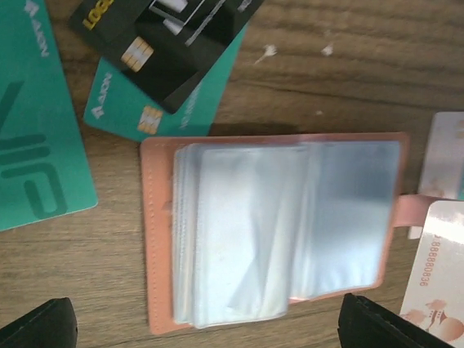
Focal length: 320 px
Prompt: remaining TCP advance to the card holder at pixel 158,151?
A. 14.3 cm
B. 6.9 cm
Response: B.

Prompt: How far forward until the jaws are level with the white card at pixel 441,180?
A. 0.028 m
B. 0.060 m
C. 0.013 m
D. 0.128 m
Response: D.

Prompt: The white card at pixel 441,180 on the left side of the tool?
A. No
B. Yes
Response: A.

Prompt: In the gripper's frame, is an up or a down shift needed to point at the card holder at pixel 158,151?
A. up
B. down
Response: A.

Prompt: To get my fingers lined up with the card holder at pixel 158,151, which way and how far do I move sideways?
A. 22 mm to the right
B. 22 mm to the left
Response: B.

